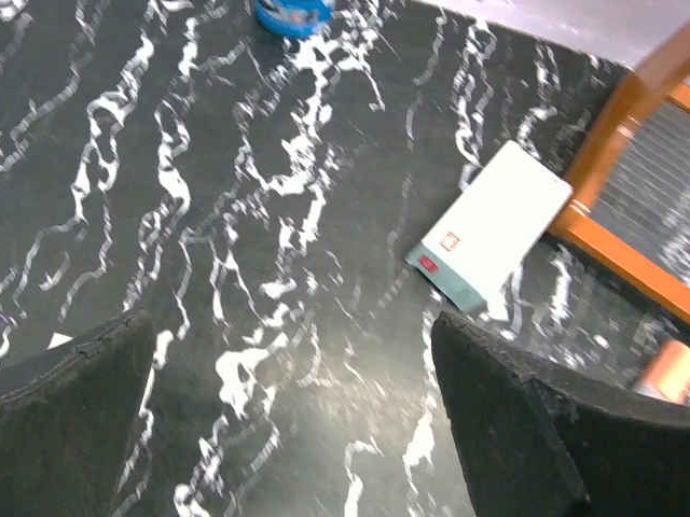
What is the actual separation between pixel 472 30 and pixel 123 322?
0.400m

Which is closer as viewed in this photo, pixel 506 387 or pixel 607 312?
pixel 506 387

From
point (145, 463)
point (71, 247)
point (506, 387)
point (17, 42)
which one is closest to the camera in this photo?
point (506, 387)

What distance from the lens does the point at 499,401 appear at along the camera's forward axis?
0.102 metres

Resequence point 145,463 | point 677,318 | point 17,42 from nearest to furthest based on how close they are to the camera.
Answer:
point 145,463
point 17,42
point 677,318

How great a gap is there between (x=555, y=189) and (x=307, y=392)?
221 millimetres

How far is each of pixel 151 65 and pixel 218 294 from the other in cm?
18.6

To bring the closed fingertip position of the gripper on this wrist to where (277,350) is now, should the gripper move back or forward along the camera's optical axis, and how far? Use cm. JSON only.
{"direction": "forward", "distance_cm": 15.1}

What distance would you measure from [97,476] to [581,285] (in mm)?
348

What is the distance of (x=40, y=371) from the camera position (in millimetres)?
85

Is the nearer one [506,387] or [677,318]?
[506,387]

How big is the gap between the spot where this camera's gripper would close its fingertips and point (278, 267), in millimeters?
170

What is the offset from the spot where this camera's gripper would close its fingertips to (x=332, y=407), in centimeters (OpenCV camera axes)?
(0.9, 7.6, 14.8)

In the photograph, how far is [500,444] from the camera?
0.102 meters

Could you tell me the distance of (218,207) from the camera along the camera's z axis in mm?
319

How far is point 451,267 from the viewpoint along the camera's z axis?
1.006 ft

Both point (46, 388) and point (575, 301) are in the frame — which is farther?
point (575, 301)

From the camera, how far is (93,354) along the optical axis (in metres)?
0.099

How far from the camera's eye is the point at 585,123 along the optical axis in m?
0.407

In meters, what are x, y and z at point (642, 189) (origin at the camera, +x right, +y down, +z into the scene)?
(0.232, -0.055, 0.387)

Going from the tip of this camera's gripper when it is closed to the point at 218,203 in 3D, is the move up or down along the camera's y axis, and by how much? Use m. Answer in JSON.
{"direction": "up", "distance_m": 0.058}

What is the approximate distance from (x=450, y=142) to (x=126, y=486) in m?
0.327

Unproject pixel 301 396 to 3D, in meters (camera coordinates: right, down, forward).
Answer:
(-0.028, 0.088, 0.294)

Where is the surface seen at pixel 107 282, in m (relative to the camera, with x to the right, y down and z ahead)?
(-0.154, 0.016, 0.288)

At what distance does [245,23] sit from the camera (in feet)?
1.208

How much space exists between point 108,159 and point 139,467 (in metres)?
0.205

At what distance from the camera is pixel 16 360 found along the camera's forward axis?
0.864 feet
